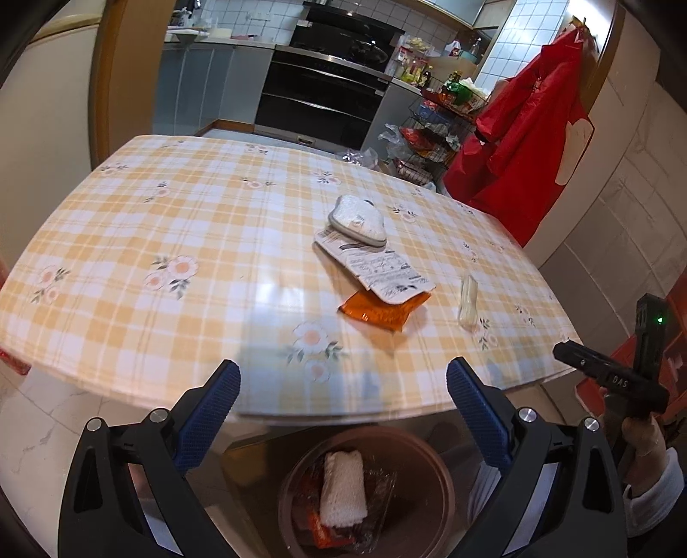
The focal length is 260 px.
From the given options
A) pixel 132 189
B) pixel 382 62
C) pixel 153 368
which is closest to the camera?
pixel 153 368

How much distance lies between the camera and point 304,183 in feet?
1.60

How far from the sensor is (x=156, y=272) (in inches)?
9.82

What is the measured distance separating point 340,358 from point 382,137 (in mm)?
1601

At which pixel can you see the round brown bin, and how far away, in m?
[434,477], 0.315 m

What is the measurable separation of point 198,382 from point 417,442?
315 millimetres

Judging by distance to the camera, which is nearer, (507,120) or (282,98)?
(507,120)

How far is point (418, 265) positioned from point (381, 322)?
16.5cm

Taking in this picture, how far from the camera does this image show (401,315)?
1.044ft

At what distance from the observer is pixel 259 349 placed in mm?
243

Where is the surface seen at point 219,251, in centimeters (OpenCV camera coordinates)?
(-15.2, -4.3, 30.4)

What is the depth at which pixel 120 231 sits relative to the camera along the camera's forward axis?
0.855 feet

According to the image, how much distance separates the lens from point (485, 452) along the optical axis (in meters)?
0.07

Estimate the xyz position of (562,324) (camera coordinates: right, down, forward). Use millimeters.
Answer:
(592, 104, 520)

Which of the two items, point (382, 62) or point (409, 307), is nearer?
point (409, 307)

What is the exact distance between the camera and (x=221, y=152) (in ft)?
1.57

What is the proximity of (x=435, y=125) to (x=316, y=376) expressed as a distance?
5.075 ft

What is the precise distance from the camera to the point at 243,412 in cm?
19.9
